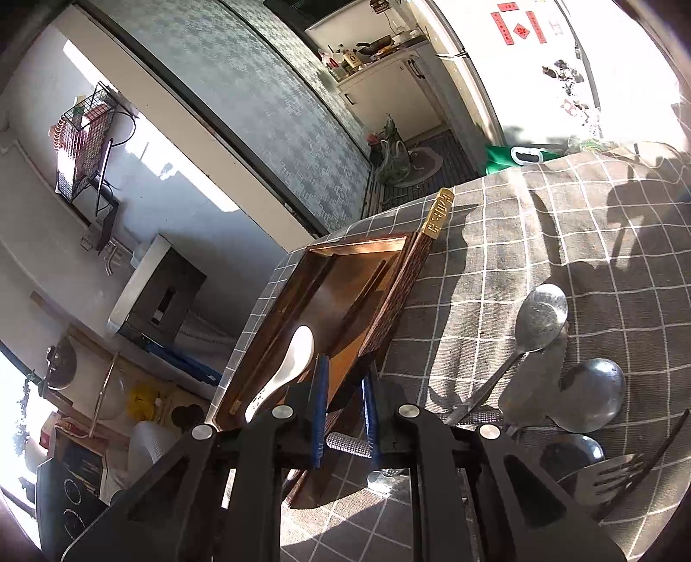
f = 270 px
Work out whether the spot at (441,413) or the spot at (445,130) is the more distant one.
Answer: the spot at (445,130)
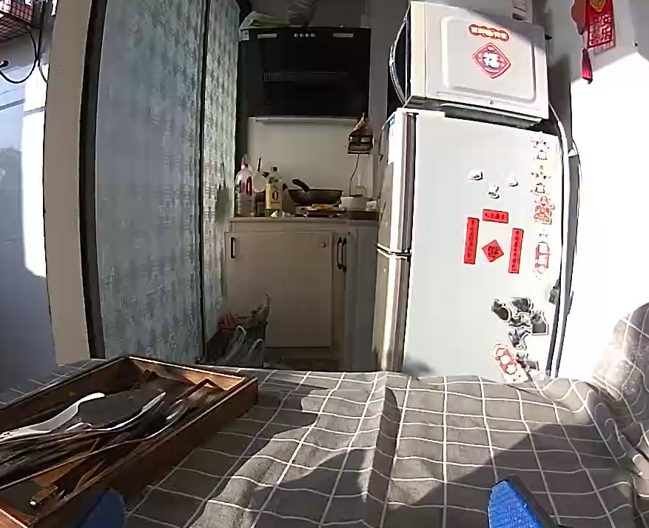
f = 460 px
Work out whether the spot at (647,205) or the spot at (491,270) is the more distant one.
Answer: the spot at (491,270)
